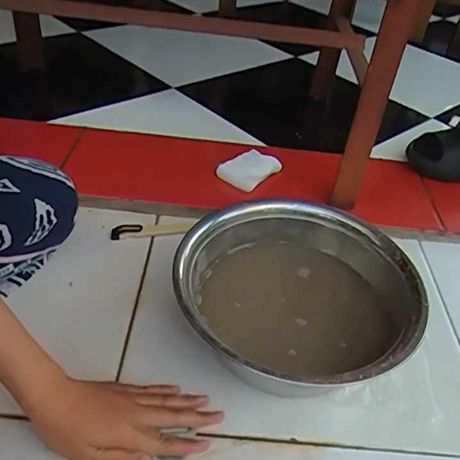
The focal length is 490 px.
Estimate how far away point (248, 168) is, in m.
0.785
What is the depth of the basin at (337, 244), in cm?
54.9
